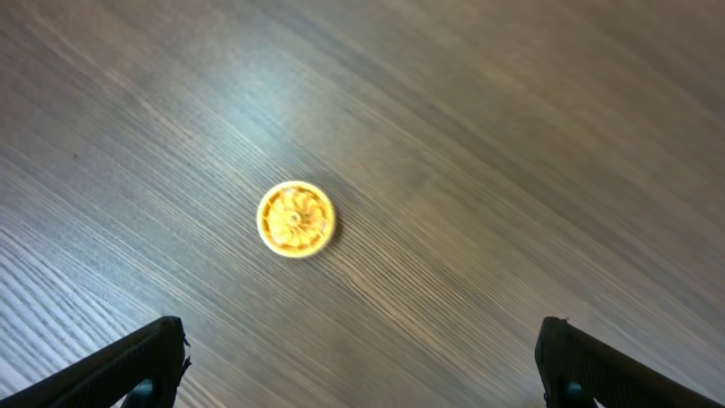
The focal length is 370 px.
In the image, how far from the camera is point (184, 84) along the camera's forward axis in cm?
27.6

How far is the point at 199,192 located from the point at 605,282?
0.316 metres

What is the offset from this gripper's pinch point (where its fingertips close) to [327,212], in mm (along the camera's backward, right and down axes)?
(-158, -24, -29)

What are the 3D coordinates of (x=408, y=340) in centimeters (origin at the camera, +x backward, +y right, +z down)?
(-27.3, 3.3, 10.1)

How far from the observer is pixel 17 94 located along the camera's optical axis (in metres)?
0.270

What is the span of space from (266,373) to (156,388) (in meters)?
0.202

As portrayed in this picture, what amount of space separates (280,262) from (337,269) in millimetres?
42

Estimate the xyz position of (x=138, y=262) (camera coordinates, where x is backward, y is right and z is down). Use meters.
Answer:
(-0.267, -0.165, 0.042)

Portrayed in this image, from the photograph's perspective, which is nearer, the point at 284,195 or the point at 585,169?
the point at 284,195

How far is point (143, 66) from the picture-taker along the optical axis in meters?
0.275

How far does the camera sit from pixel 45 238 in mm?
265

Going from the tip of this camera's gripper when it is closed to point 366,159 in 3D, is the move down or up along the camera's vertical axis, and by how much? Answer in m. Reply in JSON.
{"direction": "up", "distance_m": 0.068}

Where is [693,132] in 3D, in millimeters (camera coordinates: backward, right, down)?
(-291, 264, -58)

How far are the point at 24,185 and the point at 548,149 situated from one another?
39.5 cm

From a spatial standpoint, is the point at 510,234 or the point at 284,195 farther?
the point at 510,234

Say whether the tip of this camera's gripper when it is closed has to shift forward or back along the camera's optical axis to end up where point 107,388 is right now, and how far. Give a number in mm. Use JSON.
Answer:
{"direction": "back", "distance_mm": 28}

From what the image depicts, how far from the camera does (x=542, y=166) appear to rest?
28.5cm

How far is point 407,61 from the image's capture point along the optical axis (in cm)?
28.5

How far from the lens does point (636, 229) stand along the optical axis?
0.285 meters

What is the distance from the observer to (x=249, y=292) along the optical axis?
26.9cm

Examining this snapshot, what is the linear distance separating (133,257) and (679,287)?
41.6 centimetres

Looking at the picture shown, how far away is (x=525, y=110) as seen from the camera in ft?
0.941

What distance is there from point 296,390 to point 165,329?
0.210m

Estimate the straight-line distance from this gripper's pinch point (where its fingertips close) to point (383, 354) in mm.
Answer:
193
